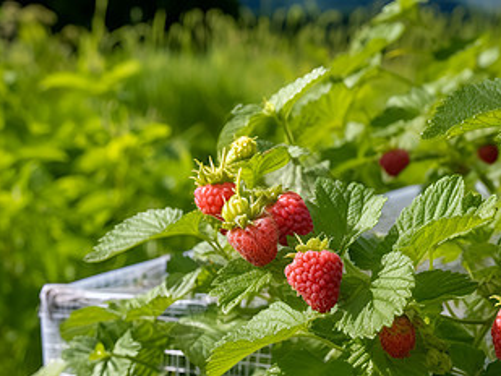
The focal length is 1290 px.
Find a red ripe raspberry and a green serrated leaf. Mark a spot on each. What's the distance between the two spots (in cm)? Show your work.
Red ripe raspberry: at (316, 277), depth ≈ 44.2 cm
Green serrated leaf: at (483, 106), depth ≈ 47.0 cm
Gap in the image plane ≈ 8.8 cm
Depth gap = 47.0 - 44.2 = 2.8 cm
Distance = √(gap in the image plane² + depth gap²) = √(8.8² + 2.8²) = 9.2 cm
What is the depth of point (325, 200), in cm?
49.0
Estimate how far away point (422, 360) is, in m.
0.478
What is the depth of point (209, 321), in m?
0.562
